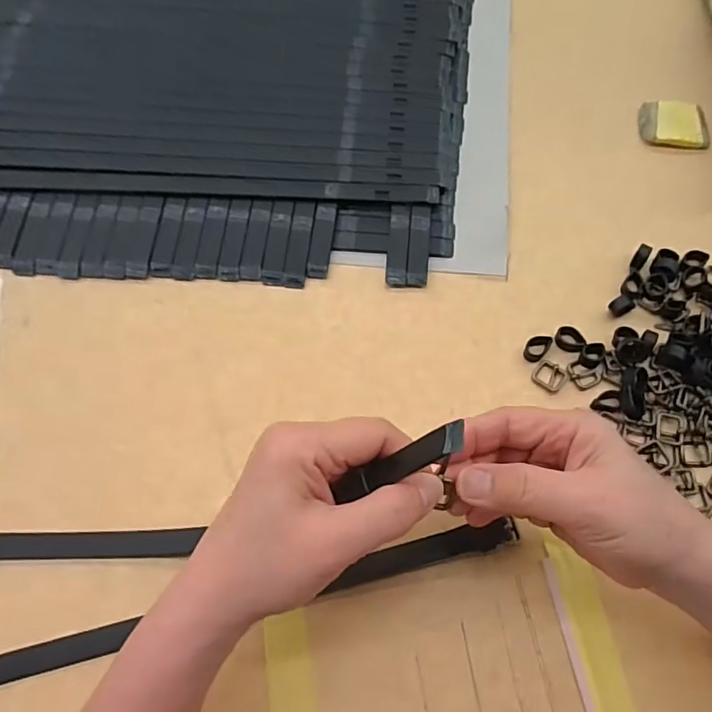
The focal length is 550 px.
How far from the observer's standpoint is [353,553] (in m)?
0.231

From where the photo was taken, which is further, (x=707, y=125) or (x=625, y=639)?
(x=707, y=125)

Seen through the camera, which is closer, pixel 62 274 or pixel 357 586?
pixel 357 586

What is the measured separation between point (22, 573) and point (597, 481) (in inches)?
13.09

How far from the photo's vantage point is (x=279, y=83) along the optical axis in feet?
1.729

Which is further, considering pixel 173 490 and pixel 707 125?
pixel 707 125

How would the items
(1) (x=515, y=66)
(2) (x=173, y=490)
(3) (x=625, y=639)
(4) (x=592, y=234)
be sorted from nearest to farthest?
(3) (x=625, y=639) < (2) (x=173, y=490) < (4) (x=592, y=234) < (1) (x=515, y=66)

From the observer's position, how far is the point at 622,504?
0.231 metres

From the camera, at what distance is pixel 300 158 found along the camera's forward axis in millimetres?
470

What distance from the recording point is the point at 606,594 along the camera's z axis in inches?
11.87

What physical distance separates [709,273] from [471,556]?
0.934 ft

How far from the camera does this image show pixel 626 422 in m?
0.345

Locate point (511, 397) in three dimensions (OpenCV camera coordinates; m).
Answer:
(0.110, 0.030, 0.368)

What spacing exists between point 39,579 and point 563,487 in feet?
1.008

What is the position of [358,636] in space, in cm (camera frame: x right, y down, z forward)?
(0.3, 16.5, 31.0)

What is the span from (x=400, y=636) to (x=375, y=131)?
0.383 meters

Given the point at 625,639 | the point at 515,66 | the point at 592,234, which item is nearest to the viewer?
the point at 625,639

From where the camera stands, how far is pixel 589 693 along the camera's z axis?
279mm

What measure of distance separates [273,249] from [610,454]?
286mm

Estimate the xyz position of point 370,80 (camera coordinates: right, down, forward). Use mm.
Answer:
(18, -233, 493)

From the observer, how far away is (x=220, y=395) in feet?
1.262

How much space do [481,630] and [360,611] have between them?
2.87 inches

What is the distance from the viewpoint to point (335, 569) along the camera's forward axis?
23.2 centimetres
